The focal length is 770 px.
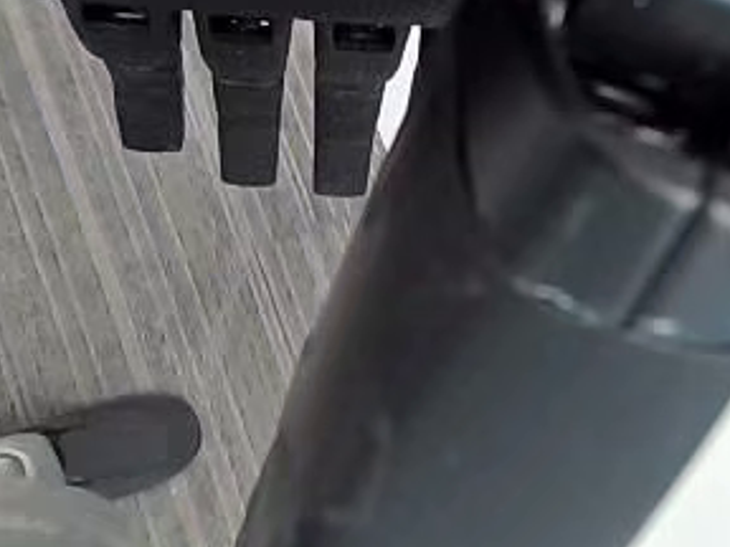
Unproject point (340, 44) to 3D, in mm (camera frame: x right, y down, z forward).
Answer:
(-3, -33, 106)

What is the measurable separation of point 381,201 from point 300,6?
0.032 metres

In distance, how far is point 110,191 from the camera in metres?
0.609

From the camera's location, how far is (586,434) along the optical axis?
0.201 ft

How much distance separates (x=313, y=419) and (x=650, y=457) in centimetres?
3.0

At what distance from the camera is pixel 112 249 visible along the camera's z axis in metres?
0.606

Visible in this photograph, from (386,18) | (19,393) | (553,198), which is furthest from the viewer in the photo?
(19,393)

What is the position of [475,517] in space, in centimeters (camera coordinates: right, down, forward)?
(0.9, 2.0, 6.8)

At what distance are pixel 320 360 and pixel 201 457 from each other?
0.571 meters

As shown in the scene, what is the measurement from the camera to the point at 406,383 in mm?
64

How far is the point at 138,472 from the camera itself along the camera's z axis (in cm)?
59.1

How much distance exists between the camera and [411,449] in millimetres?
66

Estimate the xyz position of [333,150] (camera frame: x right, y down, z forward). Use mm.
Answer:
(-5, -21, 130)

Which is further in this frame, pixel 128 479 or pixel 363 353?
pixel 128 479

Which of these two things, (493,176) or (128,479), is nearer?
(493,176)

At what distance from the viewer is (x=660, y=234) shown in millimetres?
51

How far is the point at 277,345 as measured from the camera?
0.648 m

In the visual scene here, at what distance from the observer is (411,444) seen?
66 millimetres

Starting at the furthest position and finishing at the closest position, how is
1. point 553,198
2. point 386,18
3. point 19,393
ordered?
1. point 19,393
2. point 386,18
3. point 553,198

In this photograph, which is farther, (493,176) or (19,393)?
(19,393)

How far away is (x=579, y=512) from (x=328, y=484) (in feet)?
0.072

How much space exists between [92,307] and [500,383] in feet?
1.902
